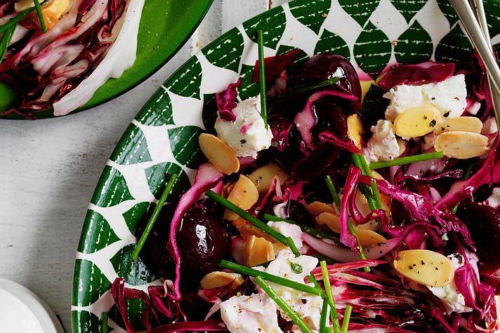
* **the chopped chive @ (269, 277) overall length (meters):** 0.044
* **the sliced almond @ (425, 267) aperture needed (meters):** 0.015
* **the chopped chive @ (269, 277) physical width (meters):** 0.003
* **the white cheese chunk @ (428, 95) size along longest axis (meters):** 0.034
